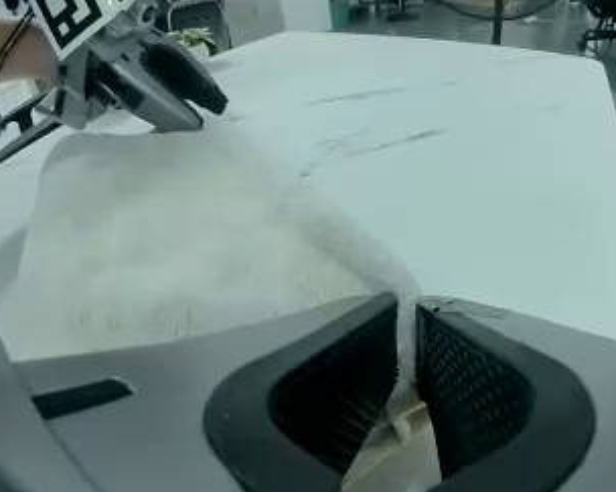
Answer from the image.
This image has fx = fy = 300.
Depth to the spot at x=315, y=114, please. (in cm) around 29.1 centimeters
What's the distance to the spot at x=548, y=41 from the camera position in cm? around 146.6 centimeters
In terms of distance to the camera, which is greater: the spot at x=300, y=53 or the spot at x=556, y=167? the spot at x=300, y=53
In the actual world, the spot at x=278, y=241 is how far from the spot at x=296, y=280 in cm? around 3.2 centimeters
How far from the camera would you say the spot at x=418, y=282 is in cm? around 14.6 centimeters
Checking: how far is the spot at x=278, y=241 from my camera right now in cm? around 18.8 centimeters
